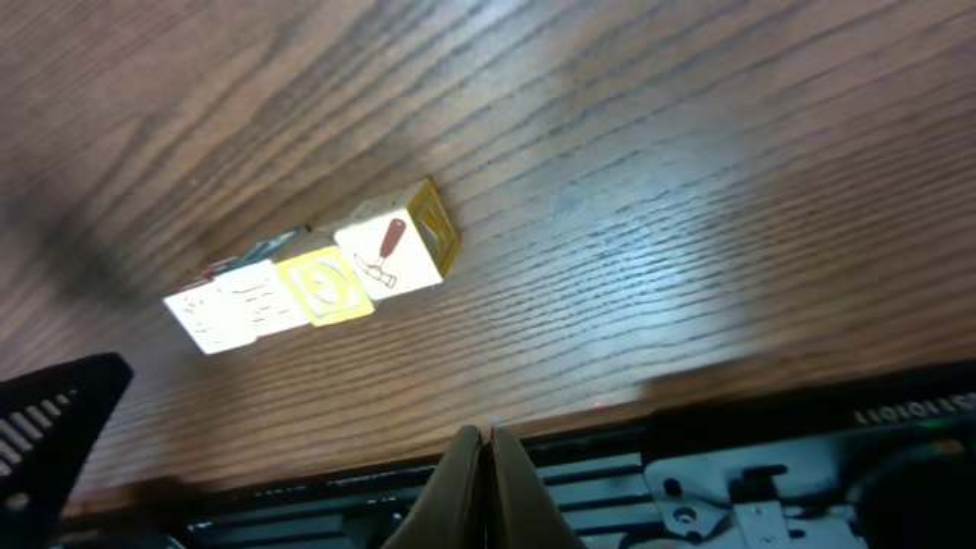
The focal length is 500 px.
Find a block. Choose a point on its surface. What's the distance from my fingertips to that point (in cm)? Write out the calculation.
Where the fingertips would meet: pixel (483, 454), depth ≈ 9.5 cm
Block: pixel (398, 238), depth ≈ 16.7 cm
Forward = object depth − fingertip depth = 16.7 − 9.5 = 7.2 cm
Right of the fingertips ≈ -2.8 cm
Down from the fingertips ≈ -4.6 cm
Straight-line distance = √(forward² + right² + down²) = √(7.2² + (-2.8)² + (-4.6)²) = 9.0 cm
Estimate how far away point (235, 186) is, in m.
0.204
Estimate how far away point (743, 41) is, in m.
0.144
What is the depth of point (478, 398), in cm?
23.9
